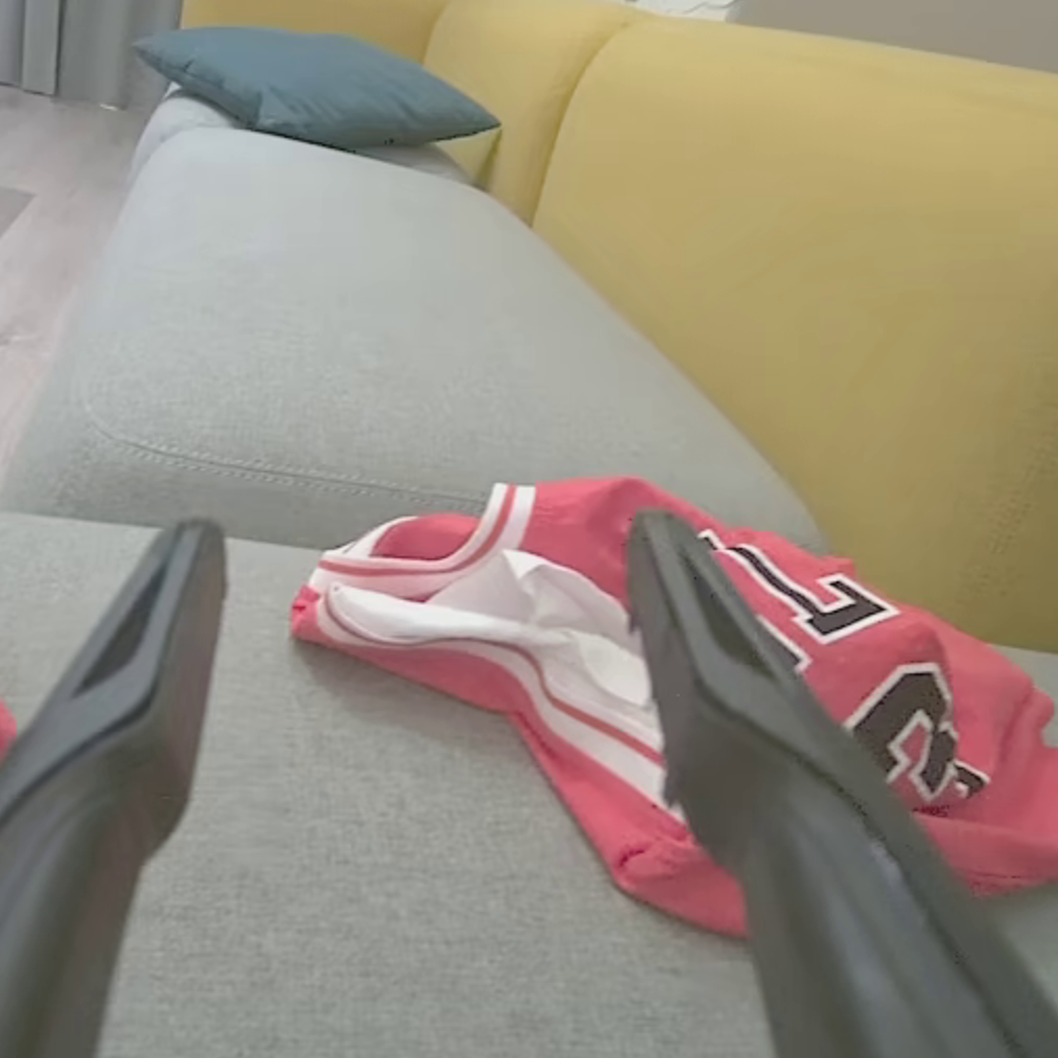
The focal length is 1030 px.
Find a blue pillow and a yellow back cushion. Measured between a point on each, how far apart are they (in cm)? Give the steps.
Blue pillow: at (310, 86), depth ≈ 161.0 cm
Yellow back cushion: at (1054, 306), depth ≈ 63.7 cm
Offset in the image plane ≈ 75.6 cm
Depth offset = 161.0 − 63.7 = 97.3 cm
Total distance = √(offset in the image plane² + depth offset²) = √(75.6² + 97.3²) = 123.2 cm
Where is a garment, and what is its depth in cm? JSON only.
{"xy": [477, 605], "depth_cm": 34.5}
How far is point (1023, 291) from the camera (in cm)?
66.0
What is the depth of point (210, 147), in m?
1.348
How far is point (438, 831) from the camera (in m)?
0.304
